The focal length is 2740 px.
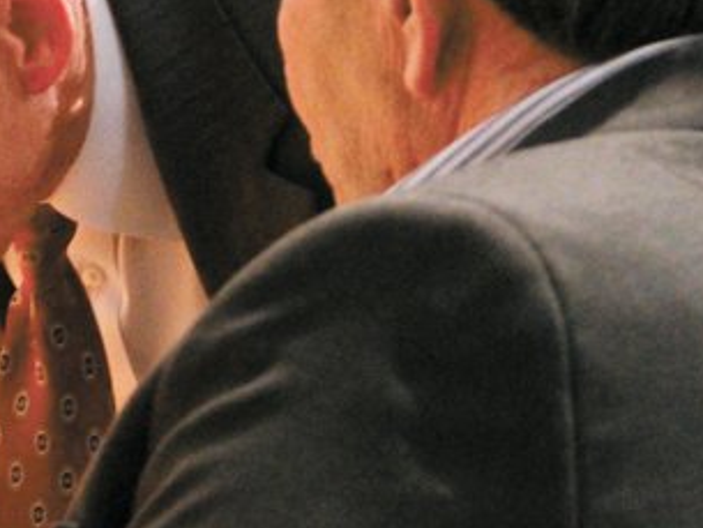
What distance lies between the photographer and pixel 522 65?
1.05 meters

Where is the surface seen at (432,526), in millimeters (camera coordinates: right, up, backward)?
(25, -82, -865)

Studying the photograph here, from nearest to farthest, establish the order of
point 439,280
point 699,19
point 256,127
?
point 439,280 → point 699,19 → point 256,127

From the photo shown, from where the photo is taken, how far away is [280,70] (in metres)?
1.58

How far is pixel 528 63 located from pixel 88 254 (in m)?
0.67

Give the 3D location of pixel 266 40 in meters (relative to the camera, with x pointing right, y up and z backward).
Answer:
(-0.05, 0.13, -1.58)

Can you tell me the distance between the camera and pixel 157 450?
94 centimetres

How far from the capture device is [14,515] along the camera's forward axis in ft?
5.14

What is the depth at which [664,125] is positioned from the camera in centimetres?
101

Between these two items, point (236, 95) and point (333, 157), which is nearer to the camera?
point (333, 157)

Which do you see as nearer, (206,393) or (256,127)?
(206,393)

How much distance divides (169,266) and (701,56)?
70 centimetres

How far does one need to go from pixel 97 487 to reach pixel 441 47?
0.71 feet

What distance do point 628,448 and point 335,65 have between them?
0.95ft

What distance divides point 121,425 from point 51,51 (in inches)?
23.5

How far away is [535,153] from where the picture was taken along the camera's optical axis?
97 cm

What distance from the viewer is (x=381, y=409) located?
34.5 inches

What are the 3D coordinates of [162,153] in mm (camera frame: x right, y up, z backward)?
(-109, 64, -1572)

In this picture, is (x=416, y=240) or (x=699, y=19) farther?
(x=699, y=19)

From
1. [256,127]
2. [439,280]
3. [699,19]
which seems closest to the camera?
[439,280]

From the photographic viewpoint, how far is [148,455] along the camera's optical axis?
3.19 feet

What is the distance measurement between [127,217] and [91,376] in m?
0.11

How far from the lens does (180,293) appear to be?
1685 millimetres
